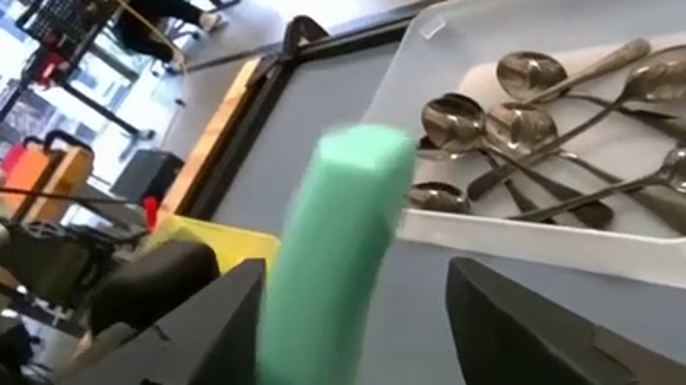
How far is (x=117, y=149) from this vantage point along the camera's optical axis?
3.924m

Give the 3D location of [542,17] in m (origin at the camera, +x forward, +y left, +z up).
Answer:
(0.413, -0.148, 0.130)

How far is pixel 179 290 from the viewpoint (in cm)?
16.7

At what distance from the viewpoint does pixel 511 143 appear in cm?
38.4

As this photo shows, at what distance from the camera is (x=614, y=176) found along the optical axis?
328 mm

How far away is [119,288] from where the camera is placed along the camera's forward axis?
16.4 cm

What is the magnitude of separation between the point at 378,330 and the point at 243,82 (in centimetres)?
56.9

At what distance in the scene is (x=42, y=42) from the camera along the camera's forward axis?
3.669 m

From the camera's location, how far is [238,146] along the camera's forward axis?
2.514ft

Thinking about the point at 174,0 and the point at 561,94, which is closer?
the point at 561,94

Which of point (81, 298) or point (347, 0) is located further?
point (347, 0)

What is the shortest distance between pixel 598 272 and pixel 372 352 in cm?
16.1

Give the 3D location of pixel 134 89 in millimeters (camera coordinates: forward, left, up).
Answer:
(3923, 1525, 753)

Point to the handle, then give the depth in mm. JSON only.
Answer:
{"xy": [330, 265], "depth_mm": 87}

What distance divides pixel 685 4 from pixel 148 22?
13.362ft

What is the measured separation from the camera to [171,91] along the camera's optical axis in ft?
13.216

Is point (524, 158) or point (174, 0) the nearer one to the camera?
point (524, 158)

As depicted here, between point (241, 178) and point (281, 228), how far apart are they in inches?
6.53
